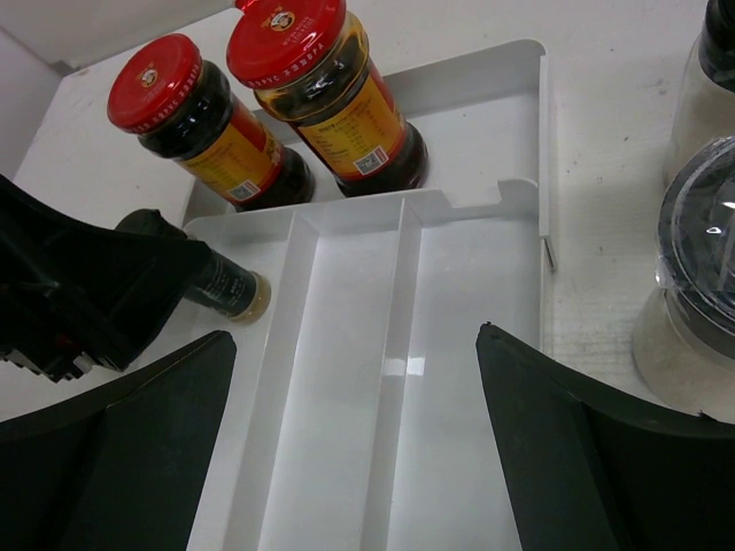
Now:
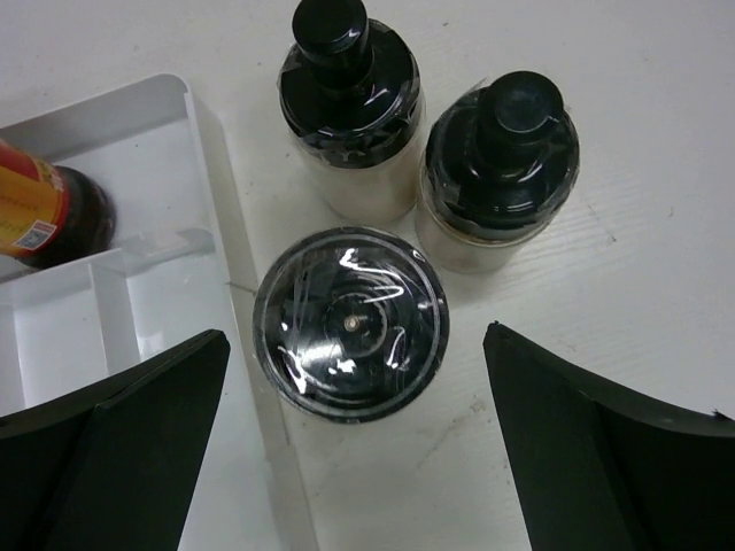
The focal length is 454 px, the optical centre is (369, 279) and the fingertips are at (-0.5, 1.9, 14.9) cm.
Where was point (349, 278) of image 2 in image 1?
out of view
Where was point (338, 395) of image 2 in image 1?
out of view
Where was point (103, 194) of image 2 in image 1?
[426, 150]
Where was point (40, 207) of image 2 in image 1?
[386, 134]
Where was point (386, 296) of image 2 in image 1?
out of view
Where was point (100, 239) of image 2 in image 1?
[411, 186]
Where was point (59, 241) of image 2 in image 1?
[382, 175]
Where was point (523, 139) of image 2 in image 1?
out of view
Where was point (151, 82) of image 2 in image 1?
[508, 47]
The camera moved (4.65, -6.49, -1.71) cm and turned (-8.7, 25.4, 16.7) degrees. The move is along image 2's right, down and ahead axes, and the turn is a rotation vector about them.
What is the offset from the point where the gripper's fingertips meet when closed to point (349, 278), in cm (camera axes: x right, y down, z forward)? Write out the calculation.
In image 1: out of view, so can't triangulate
Depth: about 14.4 cm
Right of the camera = (x - centre x) * depth / focal length = (349 - 369) * 14.4 / 454 = -0.6 cm
Down from the camera = (y - centre y) * depth / focal length = (278 - 279) * 14.4 / 454 = 0.0 cm
From the fingertips = (right, down, depth) - fingertips = (-0.6, 0.0, 14.4) - (-0.5, 1.9, 14.9) = (-0.1, -1.9, -0.5) cm
Would the fingertips close on that exact spot? maybe
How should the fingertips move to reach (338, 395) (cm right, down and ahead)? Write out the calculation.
In image 1: out of view, so can't triangulate
Depth: about 13.9 cm
Right of the camera = (x - centre x) * depth / focal length = (338 - 369) * 13.9 / 454 = -0.9 cm
Down from the camera = (y - centre y) * depth / focal length = (395 - 279) * 13.9 / 454 = 3.6 cm
From the fingertips = (right, down, depth) - fingertips = (-0.9, 3.6, 13.9) - (-0.5, 1.9, 14.9) = (-0.4, 1.7, -1.0) cm
Would the fingertips close on that exact spot? yes
